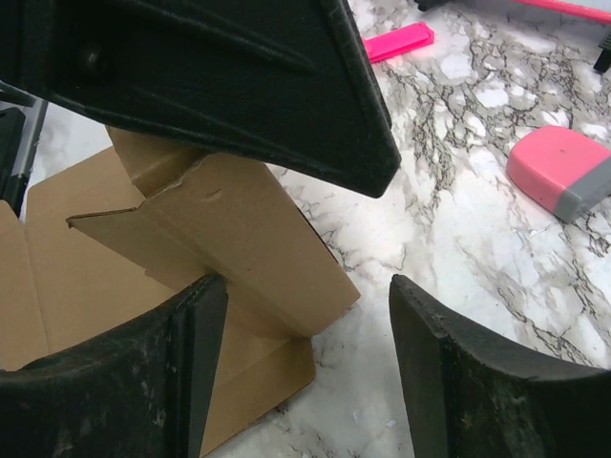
Which side of the gripper, right or left, faces toward the pink eraser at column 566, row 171 in the camera image?
right
Swiping the pink eraser toward the gripper: right or left, from the camera's view?
left
